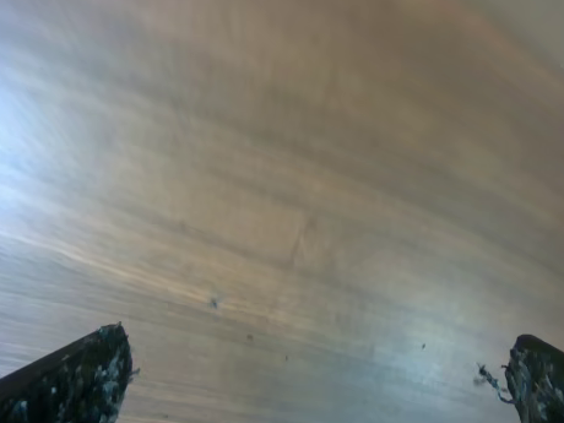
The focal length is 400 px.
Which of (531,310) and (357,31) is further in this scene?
(531,310)

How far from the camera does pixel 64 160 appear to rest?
29.5cm

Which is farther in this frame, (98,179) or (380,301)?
(380,301)

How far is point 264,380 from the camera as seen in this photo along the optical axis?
1.073 ft

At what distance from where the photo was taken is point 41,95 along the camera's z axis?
293mm

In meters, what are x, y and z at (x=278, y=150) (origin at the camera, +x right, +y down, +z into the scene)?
(-0.002, -0.052, 0.341)

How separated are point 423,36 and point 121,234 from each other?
13.26 inches

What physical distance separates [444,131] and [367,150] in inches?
3.71

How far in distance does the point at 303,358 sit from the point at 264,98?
0.730 ft

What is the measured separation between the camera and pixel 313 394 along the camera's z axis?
339mm

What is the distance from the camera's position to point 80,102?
29.9 cm

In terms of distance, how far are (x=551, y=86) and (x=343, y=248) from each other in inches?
13.23

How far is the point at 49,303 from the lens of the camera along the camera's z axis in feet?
0.945

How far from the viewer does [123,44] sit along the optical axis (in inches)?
12.19

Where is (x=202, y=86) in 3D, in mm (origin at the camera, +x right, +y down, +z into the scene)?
(-62, -100, 325)

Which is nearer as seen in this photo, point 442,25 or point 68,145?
point 68,145

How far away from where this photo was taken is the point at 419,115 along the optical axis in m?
0.384

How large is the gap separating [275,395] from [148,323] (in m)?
0.118

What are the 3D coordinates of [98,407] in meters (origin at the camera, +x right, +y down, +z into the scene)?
(-0.039, 0.042, 0.089)

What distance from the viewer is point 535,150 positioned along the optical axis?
0.429 meters

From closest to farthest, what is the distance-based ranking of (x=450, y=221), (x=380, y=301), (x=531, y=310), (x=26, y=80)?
1. (x=26, y=80)
2. (x=380, y=301)
3. (x=450, y=221)
4. (x=531, y=310)

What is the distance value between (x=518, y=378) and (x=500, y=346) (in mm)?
377

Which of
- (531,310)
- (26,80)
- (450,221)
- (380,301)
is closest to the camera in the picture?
(26,80)
